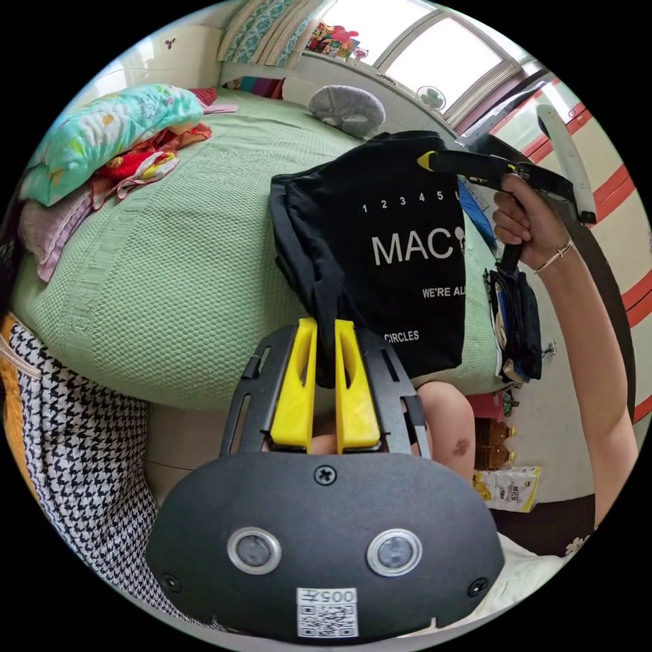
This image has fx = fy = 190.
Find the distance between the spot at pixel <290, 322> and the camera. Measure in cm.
About 25.0 cm
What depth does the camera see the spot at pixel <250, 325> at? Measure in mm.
About 227 mm
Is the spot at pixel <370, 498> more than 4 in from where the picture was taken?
Nope
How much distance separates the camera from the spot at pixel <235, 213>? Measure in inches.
About 9.9 in
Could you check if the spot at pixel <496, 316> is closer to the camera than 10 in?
Nope
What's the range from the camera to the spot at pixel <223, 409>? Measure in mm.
About 221 mm
